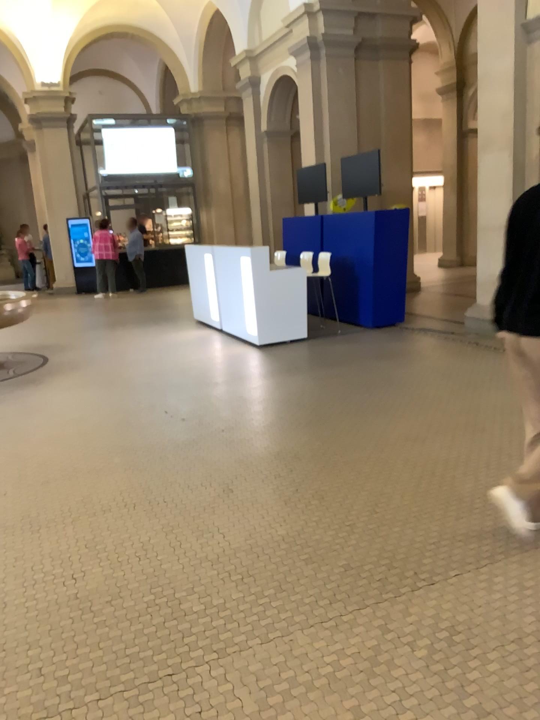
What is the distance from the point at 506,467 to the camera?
3367mm

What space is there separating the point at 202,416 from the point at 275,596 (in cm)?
239

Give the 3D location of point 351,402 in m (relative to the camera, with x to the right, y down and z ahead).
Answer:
(0.63, 0.35, 4.72)

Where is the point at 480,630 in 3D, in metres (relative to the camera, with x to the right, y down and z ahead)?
(0.73, 0.94, 2.09)

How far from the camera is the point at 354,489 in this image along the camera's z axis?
3.22 meters

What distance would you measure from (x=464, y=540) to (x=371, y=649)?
82 centimetres

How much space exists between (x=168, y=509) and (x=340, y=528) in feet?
2.98

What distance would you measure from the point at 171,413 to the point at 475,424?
2.25m

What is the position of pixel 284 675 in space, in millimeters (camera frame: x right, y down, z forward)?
(41, 1016, 1939)

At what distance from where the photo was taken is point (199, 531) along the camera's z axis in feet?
9.46

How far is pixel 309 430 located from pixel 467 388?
4.81ft

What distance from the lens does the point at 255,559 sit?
261 cm

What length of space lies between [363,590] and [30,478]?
2.24 metres

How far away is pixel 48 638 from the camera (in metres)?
2.20

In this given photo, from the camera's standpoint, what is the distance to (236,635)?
7.02ft

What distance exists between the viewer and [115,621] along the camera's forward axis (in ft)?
7.42

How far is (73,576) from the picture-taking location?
258 centimetres

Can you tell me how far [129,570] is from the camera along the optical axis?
2586 mm
